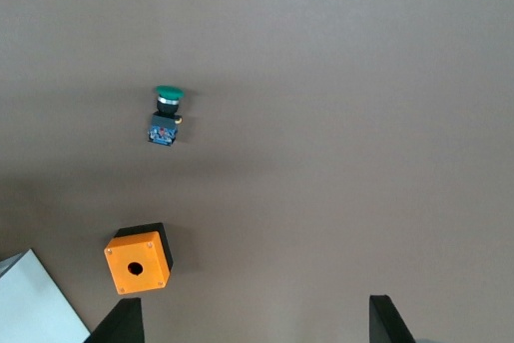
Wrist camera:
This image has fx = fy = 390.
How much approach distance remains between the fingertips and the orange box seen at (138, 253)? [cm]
38.1
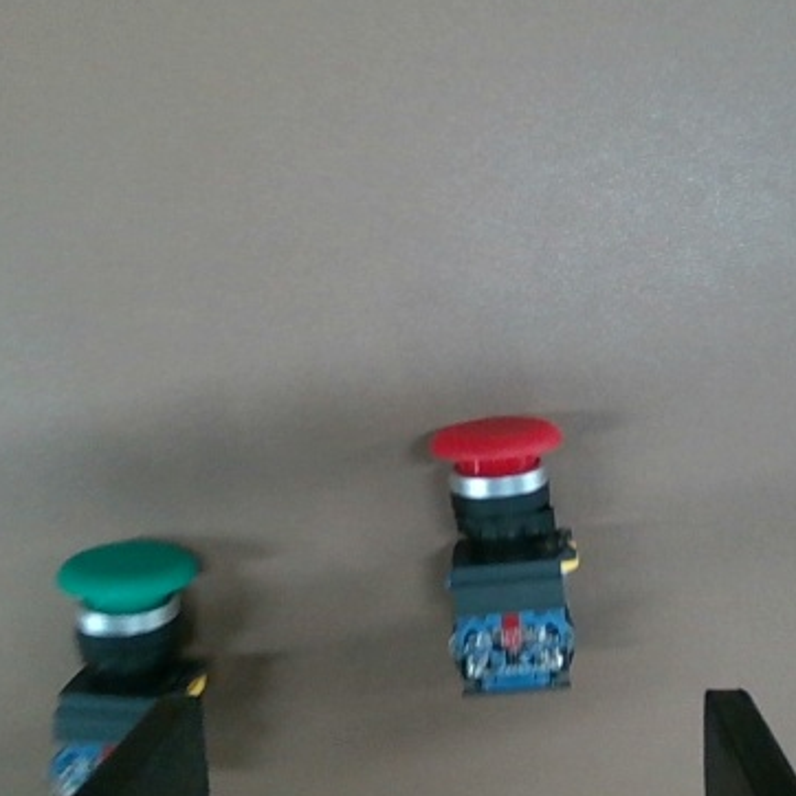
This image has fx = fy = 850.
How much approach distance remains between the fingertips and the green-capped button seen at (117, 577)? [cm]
8.8
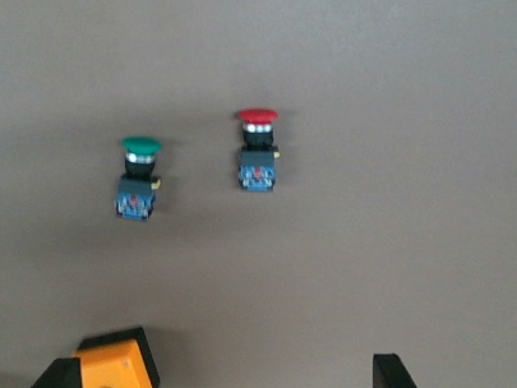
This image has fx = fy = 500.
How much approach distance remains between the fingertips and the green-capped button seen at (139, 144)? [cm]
32.3
